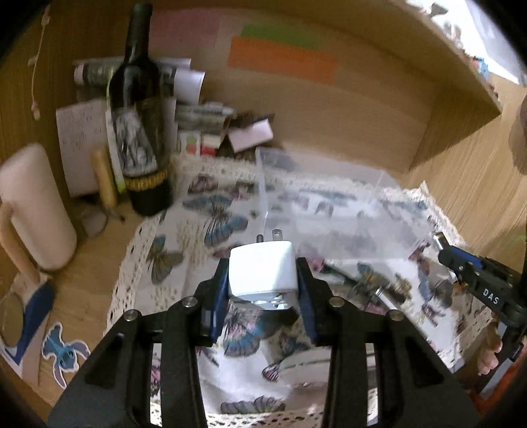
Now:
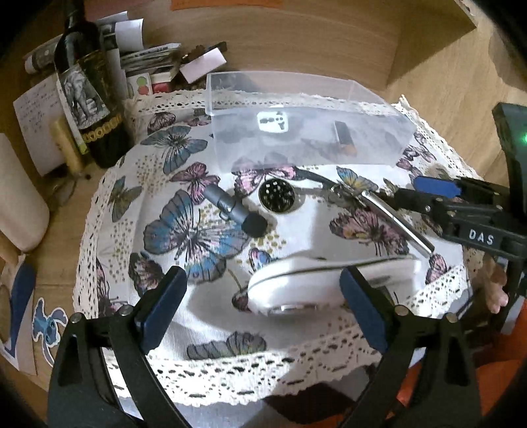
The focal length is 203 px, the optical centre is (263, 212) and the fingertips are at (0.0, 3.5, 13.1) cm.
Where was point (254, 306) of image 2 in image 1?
[284, 380]
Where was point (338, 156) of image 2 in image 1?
[360, 250]
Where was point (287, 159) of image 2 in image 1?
[317, 251]
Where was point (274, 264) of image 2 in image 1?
[306, 352]
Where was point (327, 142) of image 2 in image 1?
[352, 235]
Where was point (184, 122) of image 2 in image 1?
[225, 192]
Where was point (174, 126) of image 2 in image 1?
[216, 195]
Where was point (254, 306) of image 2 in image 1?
[284, 381]
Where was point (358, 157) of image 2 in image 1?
[377, 251]
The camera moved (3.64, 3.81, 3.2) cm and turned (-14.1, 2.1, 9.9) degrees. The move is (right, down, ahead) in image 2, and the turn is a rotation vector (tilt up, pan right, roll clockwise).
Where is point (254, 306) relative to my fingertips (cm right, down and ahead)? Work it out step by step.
In image 1: (284, 380)
Lens distortion: too large to triangulate
Depth by eye ≈ 11.3 cm
Right of the camera ≈ -0.5 cm
Down from the camera ≈ 5.6 cm
Offset = (right, down, depth) - fingertips = (-0.5, 5.6, 11.3) - (0.0, 3.5, 13.1) = (-0.5, 2.1, -1.8) cm
Is that point where the fingertips would close? maybe
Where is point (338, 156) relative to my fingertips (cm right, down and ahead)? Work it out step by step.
In image 1: (360, 250)
Lens distortion: too large to triangulate
Depth by eye ≈ 22.4 cm
Right of the camera ≈ 9.0 cm
Down from the camera ≈ -6.8 cm
Offset = (right, down, depth) - fingertips = (9.0, -6.8, 22.4) - (0.0, 3.5, 13.1) = (9.0, -10.3, 9.3) cm
Is that point where the fingertips would close? no
